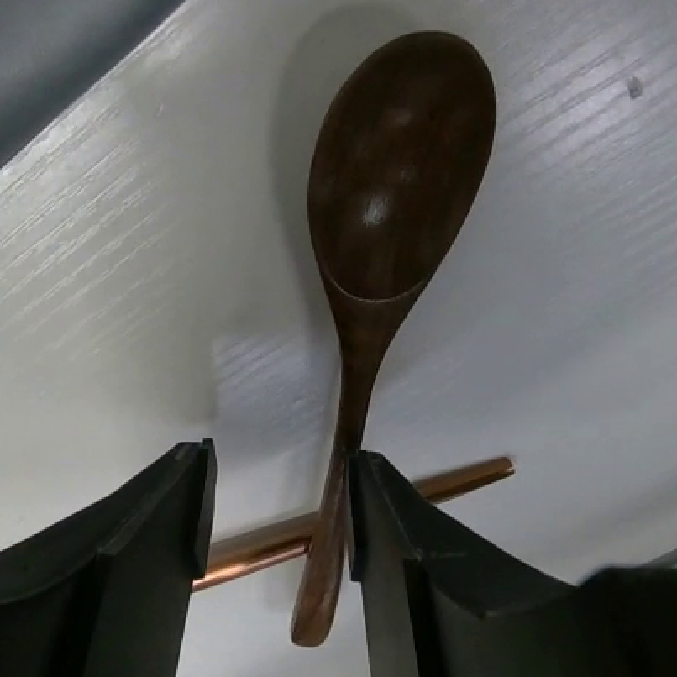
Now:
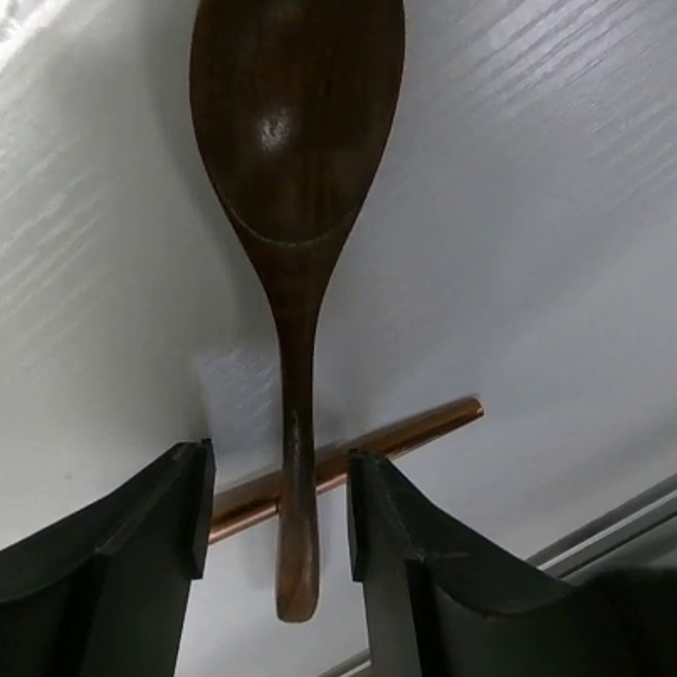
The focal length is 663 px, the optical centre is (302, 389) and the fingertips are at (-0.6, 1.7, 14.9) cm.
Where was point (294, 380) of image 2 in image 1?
[349, 424]
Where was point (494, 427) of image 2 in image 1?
[520, 485]
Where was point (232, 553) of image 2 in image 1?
[263, 585]
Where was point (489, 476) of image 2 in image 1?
[513, 529]
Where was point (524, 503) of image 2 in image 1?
[543, 551]
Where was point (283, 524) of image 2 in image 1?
[311, 558]
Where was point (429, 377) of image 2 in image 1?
[467, 433]
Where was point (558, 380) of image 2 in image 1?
[582, 445]
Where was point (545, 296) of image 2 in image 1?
[575, 368]
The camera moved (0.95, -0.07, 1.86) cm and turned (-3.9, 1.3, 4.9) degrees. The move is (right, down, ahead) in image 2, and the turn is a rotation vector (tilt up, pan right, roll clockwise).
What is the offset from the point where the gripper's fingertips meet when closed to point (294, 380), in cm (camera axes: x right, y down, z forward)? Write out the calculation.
Match in image 1: (349, 424)
Lens distortion: small
Corrected for the turn = (349, 424) rotated by (3.9, -1.3, -4.9) degrees = (335, 375)
Disparity in x = 335 - 294 = 41 px
Pixels from centre = 335 - 302 = 33 px
Depth = (focal length * move right - pixels from centre * move ahead) / disparity = (663 * 0.95 - 33 * 1.86) / 41 = (629.85 - 61.38) / 41 = 568.47 / 41 = 13.9 cm
Right of the camera = (x - centre x) * depth / focal length = (294 - 302) * 13.9 / 663 = -0.2 cm
Down from the camera = (y - centre y) * depth / focal length = (380 - 389) * 13.9 / 663 = -0.2 cm
From the fingertips = (right, down, depth) - fingertips = (-0.2, -0.2, 13.9) - (-0.6, 1.7, 14.9) = (0.4, -1.9, -1.0) cm
Between the fingers? no
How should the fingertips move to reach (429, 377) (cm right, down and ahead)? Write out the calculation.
Match in image 1: (467, 433)
Lens distortion: small
Corrected for the turn = (467, 433) rotated by (3.9, -1.3, -4.9) degrees = (452, 374)
Disparity in x = 452 - 429 = 23 px
Pixels from centre = 452 - 302 = 150 px
Depth = (focal length * move right - pixels from centre * move ahead) / disparity = (663 * 0.95 - 150 * 1.86) / 23 = (629.85 - 279) / 23 = 350.85 / 23 = 15.3 cm
Right of the camera = (x - centre x) * depth / focal length = (429 - 302) * 15.3 / 663 = 2.9 cm
Down from the camera = (y - centre y) * depth / focal length = (377 - 389) * 15.3 / 663 = -0.3 cm
From the fingertips = (right, down, depth) - fingertips = (2.9, -0.3, 15.3) - (-0.6, 1.7, 14.9) = (3.5, -2.0, 0.4) cm
Between the fingers? no
